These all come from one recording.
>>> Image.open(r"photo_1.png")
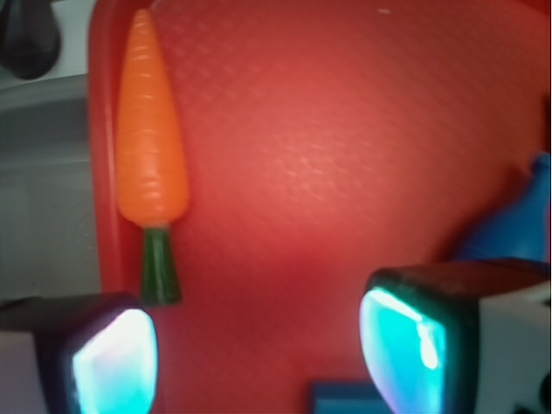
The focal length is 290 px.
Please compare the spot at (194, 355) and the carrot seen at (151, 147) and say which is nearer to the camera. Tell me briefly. The carrot seen at (151, 147) is in front.
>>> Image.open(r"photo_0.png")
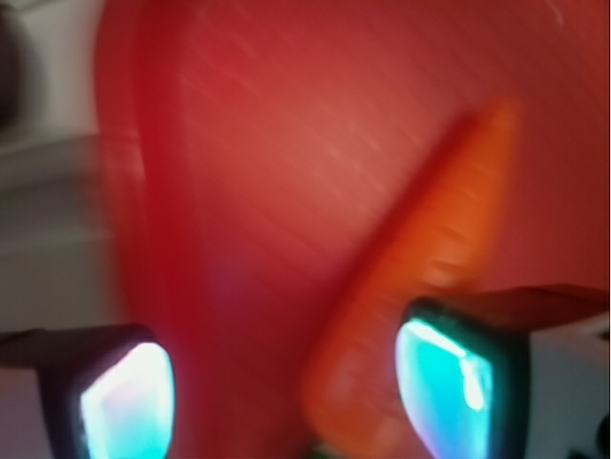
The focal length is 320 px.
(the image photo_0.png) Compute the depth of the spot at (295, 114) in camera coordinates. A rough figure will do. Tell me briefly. Close to 0.10m.
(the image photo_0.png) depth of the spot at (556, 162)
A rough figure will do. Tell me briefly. Its depth is about 0.10m.
